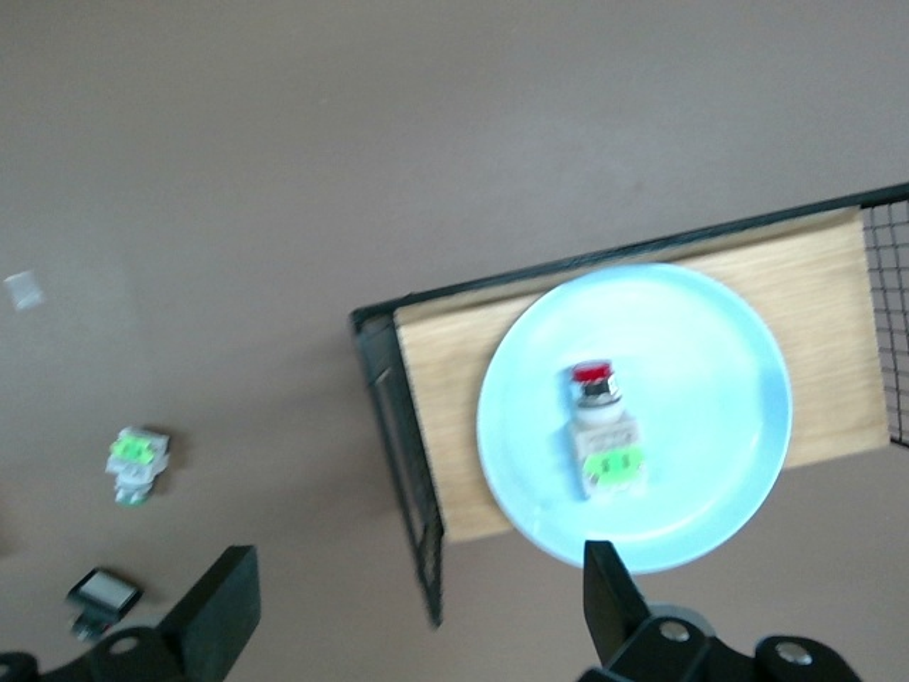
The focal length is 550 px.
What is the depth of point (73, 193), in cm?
47.2
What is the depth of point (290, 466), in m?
0.505
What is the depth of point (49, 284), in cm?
48.1
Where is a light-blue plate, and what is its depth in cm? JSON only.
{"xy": [702, 377], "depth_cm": 33.6}
